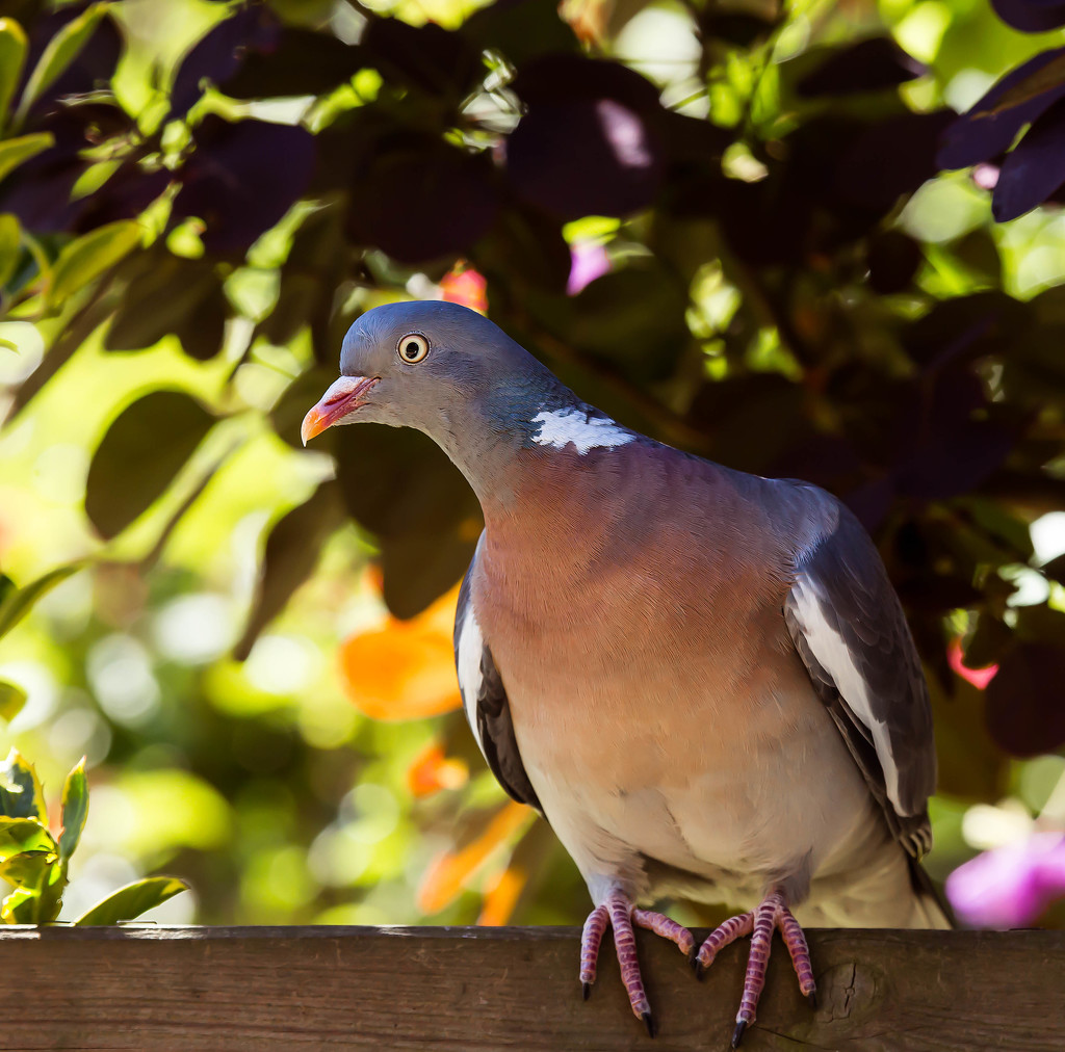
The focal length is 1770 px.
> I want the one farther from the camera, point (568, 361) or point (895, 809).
Point (568, 361)
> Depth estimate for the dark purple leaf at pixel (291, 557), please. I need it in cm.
Approximately 57.3 cm
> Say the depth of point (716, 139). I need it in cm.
Approximately 55.9 cm
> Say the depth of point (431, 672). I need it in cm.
Approximately 60.5 cm
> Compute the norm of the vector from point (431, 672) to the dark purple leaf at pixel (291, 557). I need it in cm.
Approximately 6.7 cm
